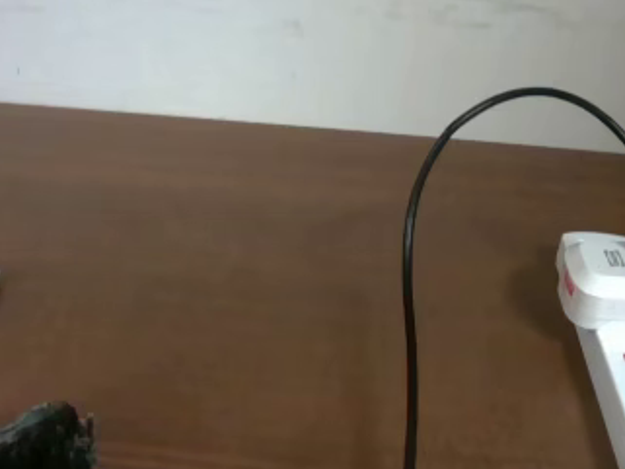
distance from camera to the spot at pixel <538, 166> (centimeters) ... 57
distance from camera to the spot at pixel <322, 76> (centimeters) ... 60
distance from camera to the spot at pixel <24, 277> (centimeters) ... 42
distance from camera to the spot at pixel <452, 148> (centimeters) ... 59
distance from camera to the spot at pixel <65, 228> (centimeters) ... 46
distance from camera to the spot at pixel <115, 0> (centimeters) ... 58
